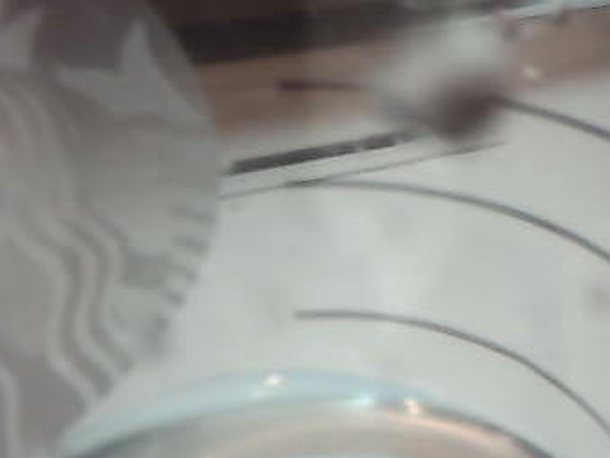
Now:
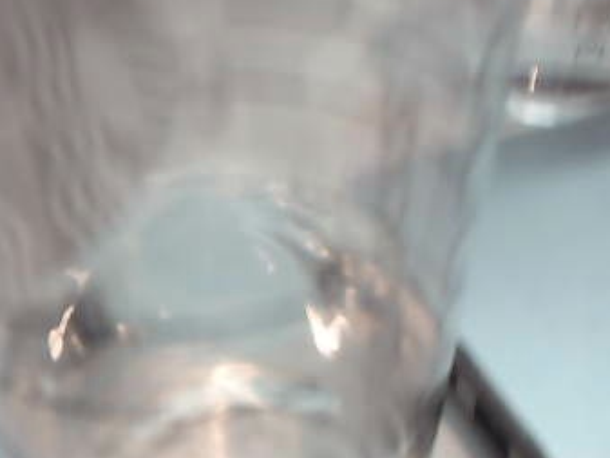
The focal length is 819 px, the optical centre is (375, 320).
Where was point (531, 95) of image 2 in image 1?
out of view
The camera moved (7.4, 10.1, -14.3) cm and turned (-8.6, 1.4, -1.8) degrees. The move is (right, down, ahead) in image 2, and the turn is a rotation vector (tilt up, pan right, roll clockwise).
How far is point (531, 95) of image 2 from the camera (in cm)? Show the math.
In image 1: out of view, so can't triangulate
Depth ≈ 29.2 cm
